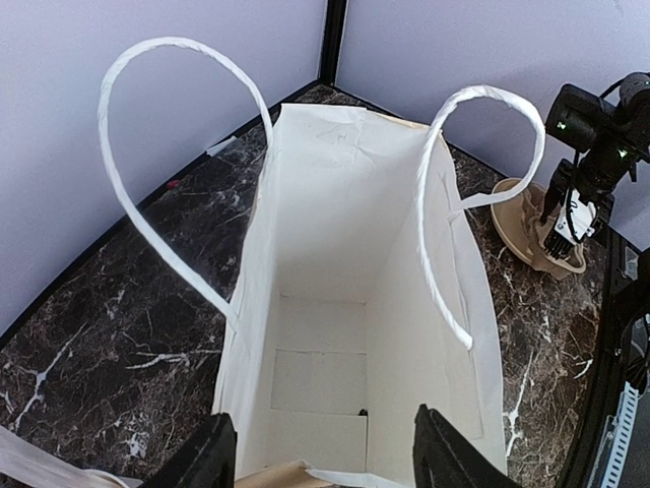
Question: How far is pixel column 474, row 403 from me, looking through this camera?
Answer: Approximately 12.7 cm.

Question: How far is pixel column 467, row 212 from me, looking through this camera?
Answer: Approximately 53.9 cm.

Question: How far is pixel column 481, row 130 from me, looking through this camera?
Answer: Approximately 64.2 cm.

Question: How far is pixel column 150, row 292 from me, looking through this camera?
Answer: Approximately 41.3 cm.

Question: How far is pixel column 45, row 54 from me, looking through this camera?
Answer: Approximately 25.7 cm.

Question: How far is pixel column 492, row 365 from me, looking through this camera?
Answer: Approximately 12.9 cm.

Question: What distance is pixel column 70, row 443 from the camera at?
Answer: Approximately 29.1 cm.

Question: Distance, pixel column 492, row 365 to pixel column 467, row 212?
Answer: Approximately 45.8 cm.

